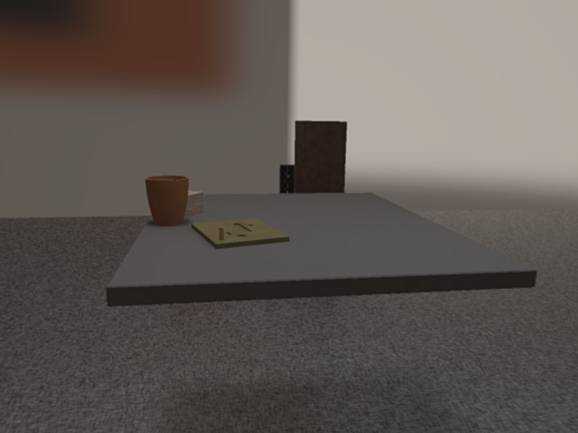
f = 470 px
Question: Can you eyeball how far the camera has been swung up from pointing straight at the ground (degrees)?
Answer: 78 degrees

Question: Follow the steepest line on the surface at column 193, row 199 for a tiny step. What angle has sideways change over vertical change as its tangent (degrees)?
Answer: 1 degree

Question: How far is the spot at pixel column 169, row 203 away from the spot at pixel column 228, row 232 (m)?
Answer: 0.154 meters

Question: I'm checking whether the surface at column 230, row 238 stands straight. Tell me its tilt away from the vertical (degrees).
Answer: 89 degrees

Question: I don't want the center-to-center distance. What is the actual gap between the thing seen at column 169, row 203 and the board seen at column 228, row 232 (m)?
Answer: 0.037 meters

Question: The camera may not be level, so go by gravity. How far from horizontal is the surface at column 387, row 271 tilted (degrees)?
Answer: 1 degree

